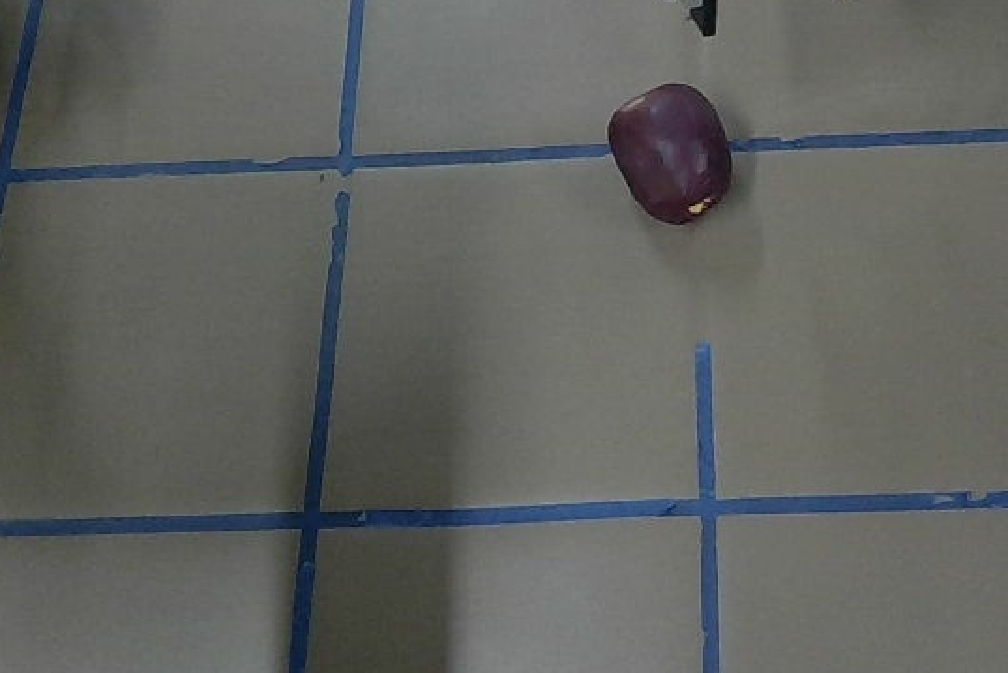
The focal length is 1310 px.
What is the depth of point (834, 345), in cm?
82.6
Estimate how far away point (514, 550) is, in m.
0.779
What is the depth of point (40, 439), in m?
0.829
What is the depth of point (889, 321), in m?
0.829
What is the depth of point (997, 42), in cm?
90.3
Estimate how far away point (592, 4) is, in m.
0.939
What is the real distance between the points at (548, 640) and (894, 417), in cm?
24.5
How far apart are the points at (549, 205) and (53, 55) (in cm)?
38.6
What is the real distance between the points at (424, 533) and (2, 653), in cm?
25.5
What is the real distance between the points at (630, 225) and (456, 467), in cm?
18.9
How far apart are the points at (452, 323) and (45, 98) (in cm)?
35.1
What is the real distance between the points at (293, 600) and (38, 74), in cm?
43.0
